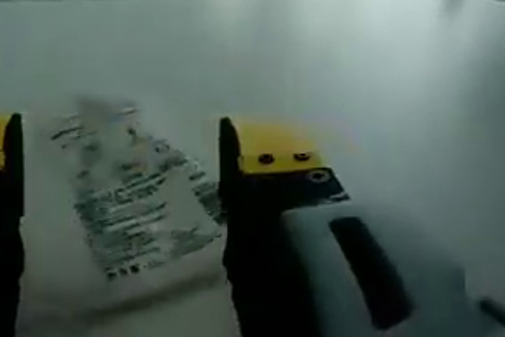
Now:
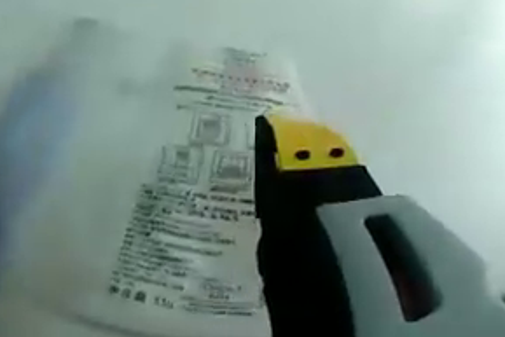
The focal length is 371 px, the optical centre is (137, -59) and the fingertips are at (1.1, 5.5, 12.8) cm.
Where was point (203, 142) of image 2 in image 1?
[95, 159]
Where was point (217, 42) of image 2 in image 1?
[64, 101]
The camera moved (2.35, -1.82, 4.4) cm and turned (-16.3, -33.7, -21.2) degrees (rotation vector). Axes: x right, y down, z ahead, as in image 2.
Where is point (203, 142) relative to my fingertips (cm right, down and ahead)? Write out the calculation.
Same point in image 1: (95, 159)
Lens distortion: significant, but it mostly cancels in the depth
Corrected for the turn = (95, 159) rotated by (16.3, 33.7, 21.2) degrees = (258, 54)
Disparity in y = 54 - 142 = -88 px
Pixels from centre = 54 - (-59) = 113 px
Depth = (focal length × move down - pixels from centre × move ahead) / disparity = (371 × (-1.82) - 113 × 4.4) / (-88) = (-675.22 - 497.2) / (-88) = -1172.42 / (-88) = 13.3 cm
Right of the camera ≈ 2.7 cm
Down from the camera ≈ 8.1 cm
From the fingertips = (right, down, depth) - fingertips = (2.7, 8.1, 13.3) - (1.1, 5.5, 12.8) = (1.6, 2.6, 0.5) cm
Between the fingers? no
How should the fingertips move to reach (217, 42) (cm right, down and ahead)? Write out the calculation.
Same point in image 1: (64, 101)
Lens distortion: too large to triangulate
Depth by eye ≈ 20.1 cm
Right of the camera ≈ 4.5 cm
Down from the camera ≈ 5.7 cm
From the fingertips = (right, down, depth) - fingertips = (4.5, 5.7, 20.1) - (1.1, 5.5, 12.8) = (3.4, 0.2, 7.3) cm
Between the fingers? no
